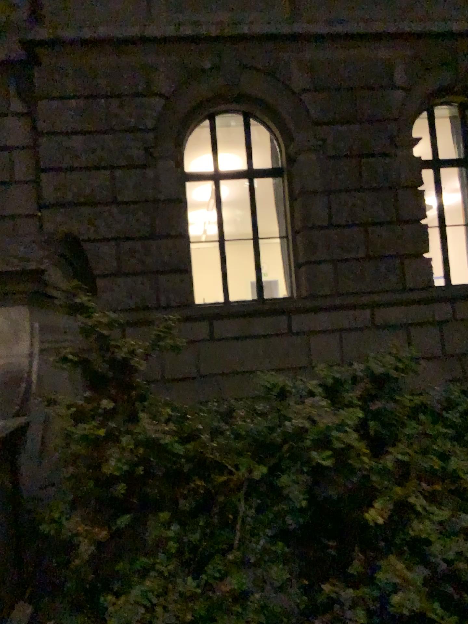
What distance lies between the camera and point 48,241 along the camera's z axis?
3480 millimetres

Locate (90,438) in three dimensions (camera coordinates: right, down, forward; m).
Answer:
(-0.48, 0.44, 1.74)

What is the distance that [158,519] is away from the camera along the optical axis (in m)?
1.85

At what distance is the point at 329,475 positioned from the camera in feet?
4.44

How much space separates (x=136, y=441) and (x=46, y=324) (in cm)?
225

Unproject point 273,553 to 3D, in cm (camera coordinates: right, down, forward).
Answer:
(13, 80, 169)

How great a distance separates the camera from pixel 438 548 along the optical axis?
122 centimetres

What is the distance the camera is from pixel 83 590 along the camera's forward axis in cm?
242

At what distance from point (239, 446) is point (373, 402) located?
55 cm

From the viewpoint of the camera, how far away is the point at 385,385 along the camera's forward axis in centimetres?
155

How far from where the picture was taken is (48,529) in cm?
204

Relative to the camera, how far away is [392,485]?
144cm

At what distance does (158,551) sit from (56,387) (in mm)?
2304

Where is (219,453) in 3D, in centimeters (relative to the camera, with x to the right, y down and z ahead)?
(-5, 54, 191)

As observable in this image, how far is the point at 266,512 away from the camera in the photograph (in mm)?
1891
